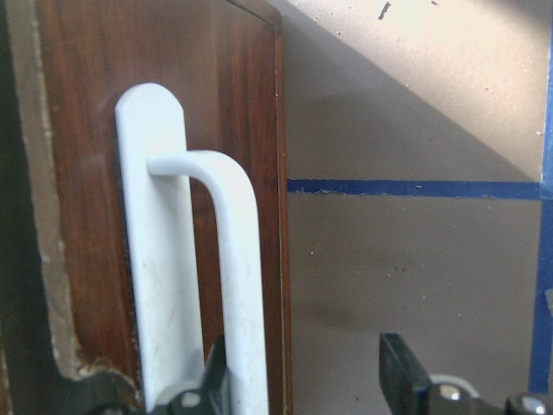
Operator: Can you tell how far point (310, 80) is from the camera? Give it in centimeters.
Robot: The camera sees point (310, 80) at a depth of 26.6 centimeters.
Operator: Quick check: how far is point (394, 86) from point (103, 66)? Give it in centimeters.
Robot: Point (394, 86) and point (103, 66) sit about 16.8 centimeters from each other.
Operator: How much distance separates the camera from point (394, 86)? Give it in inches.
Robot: The depth of point (394, 86) is 9.5 inches.
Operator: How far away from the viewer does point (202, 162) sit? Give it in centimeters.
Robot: Point (202, 162) appears at a camera distance of 13.3 centimeters.
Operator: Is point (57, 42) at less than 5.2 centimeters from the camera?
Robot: No.
